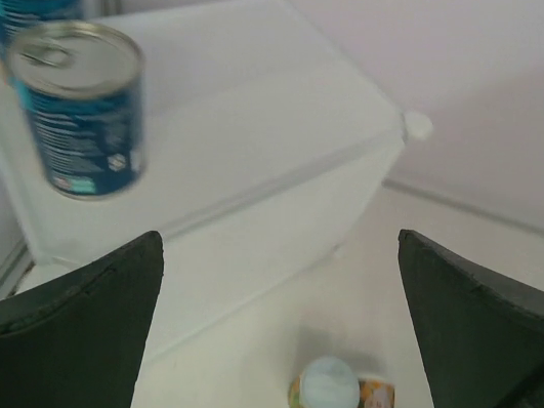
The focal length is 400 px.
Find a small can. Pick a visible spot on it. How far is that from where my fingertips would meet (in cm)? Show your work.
Where the fingertips would meet: at (279, 242), depth ≈ 14.9 cm
Small can: at (76, 69), depth ≈ 26.2 cm
Forward = object depth - fingertip depth = 26.2 - 14.9 = 11.3 cm
Right of the fingertips ≈ -13.6 cm
Down from the fingertips ≈ -10.0 cm
Distance = √(forward² + right² + down²) = √(11.3² + (-13.6)² + (-10.0)²) = 20.3 cm
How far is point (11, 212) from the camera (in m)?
0.605
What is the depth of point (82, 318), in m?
0.090
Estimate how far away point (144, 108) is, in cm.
39.9
